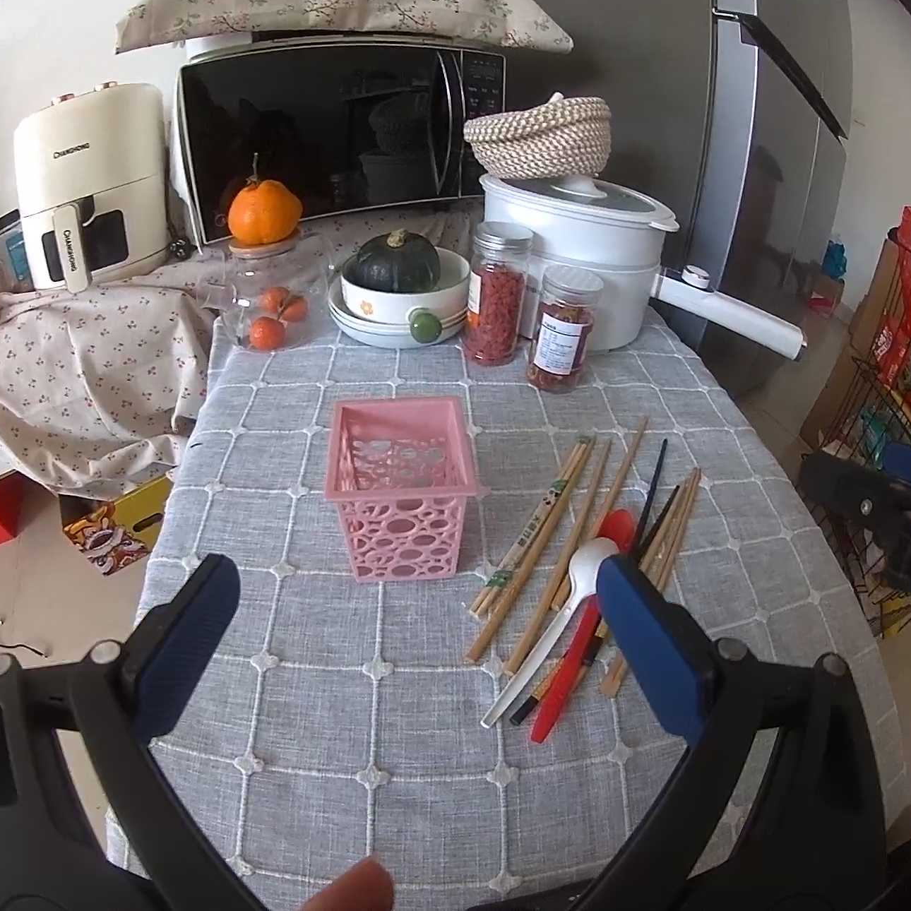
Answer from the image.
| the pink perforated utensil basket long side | 11.7 centimetres |
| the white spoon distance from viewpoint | 27.4 centimetres |
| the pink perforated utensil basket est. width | 7.6 centimetres |
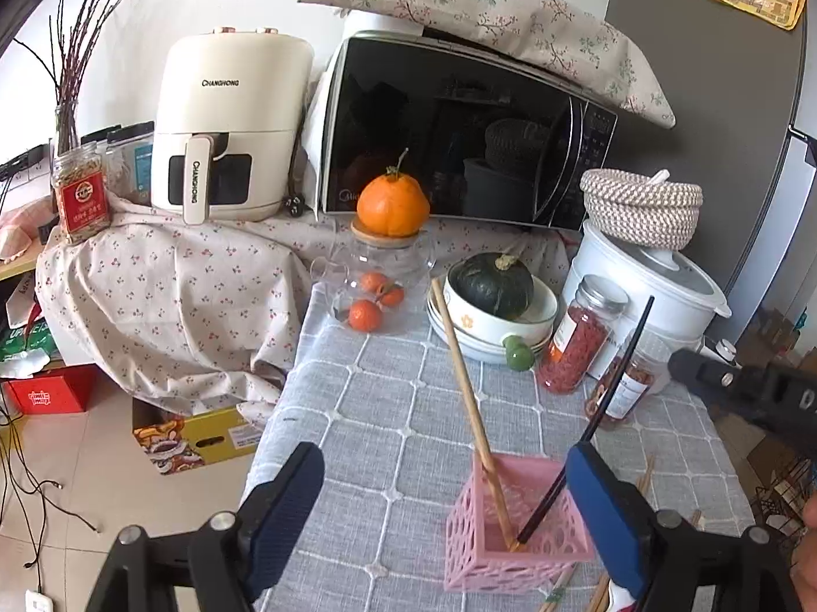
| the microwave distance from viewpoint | 44.4 centimetres |
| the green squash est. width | 10.5 centimetres |
